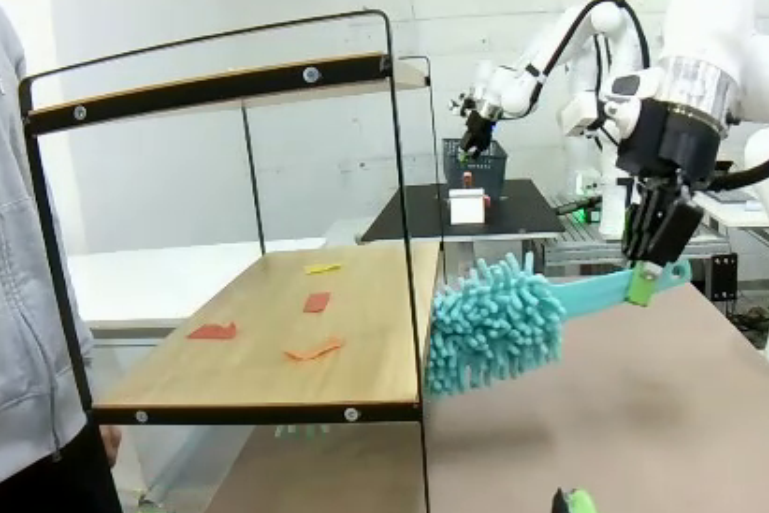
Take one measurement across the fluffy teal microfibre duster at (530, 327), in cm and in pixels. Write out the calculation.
True size ≈ 9.7 cm
Edges: (507, 260), (544, 364)
Size in pixels = √((544 - 507)² + (364 - 260)²) = 110 px
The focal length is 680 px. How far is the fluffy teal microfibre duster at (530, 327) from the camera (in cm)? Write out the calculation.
Depth = focal length · true size / size in pixels = 680 · 9.7 / 110 = 60.0 cm
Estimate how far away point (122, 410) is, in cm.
39.5
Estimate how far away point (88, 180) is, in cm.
202.1
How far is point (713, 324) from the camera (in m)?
0.810
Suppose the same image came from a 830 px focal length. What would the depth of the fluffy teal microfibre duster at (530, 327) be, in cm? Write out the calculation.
Depth = focal length · true size / size in pixels = 830 · 9.7 / 110 = 73.2 cm
